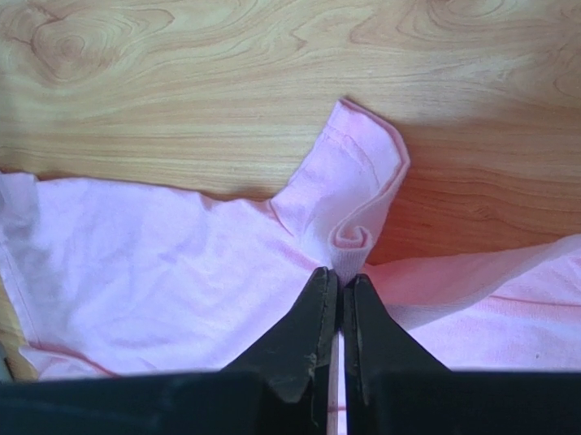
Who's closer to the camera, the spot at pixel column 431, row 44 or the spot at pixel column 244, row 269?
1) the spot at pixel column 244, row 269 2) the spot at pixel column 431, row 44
2
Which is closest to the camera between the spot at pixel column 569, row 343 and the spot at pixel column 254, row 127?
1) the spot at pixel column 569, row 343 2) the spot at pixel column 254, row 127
1
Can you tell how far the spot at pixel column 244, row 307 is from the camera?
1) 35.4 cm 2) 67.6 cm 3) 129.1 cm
1
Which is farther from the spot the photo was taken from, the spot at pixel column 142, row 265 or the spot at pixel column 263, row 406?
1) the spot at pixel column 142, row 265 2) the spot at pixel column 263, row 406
1
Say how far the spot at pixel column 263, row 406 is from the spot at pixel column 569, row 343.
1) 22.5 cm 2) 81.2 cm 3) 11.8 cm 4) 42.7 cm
1
